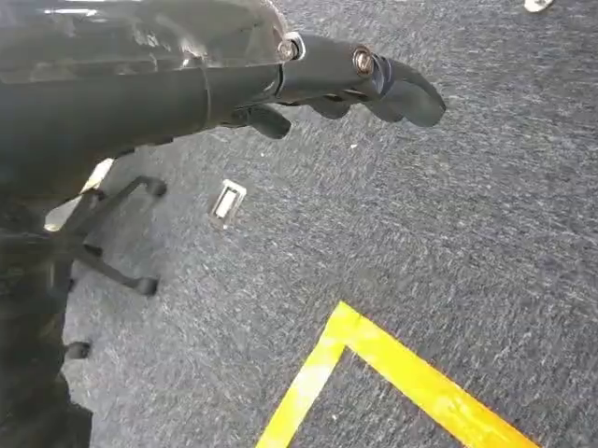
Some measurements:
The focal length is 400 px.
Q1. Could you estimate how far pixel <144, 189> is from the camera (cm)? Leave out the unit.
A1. 137

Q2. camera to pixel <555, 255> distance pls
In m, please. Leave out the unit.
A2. 0.52

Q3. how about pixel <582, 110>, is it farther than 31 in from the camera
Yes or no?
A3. no

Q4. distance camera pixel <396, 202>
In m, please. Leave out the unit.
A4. 0.72

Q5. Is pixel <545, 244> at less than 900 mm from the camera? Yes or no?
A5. yes

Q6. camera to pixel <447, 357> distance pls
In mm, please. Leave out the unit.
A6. 569

